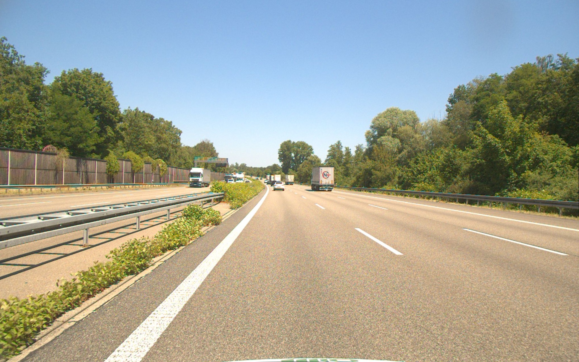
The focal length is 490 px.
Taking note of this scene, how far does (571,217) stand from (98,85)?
6706 cm

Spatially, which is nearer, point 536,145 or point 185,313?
point 185,313

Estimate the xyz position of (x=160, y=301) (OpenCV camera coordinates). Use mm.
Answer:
(-1679, 1482, 6137)

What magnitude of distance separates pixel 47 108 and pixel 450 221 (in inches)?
2098

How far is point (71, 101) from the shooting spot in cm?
5778

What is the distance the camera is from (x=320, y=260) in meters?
9.70

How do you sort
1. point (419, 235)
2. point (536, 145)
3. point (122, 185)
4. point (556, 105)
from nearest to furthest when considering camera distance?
point (419, 235), point (536, 145), point (556, 105), point (122, 185)

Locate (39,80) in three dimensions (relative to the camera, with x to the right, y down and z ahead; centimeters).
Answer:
(-2902, -1055, 5548)

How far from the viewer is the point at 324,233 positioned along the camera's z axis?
48.1 ft

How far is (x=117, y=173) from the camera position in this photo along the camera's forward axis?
68.2m

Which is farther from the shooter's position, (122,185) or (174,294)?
(122,185)

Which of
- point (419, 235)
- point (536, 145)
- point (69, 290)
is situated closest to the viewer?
point (69, 290)

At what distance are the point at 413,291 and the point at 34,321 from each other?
482cm

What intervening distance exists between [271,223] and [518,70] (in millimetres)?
62067

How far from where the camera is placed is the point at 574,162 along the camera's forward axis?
38048 mm

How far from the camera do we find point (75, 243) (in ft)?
37.1

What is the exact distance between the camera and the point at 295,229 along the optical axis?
15872 mm

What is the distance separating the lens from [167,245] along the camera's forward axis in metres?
10.4

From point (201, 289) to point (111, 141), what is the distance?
212 ft

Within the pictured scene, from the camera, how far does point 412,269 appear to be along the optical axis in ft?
28.4

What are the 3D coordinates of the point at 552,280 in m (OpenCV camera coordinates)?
(4.14, 1.57, 7.79)

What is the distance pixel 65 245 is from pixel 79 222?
5.63ft

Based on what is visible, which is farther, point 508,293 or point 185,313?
point 508,293
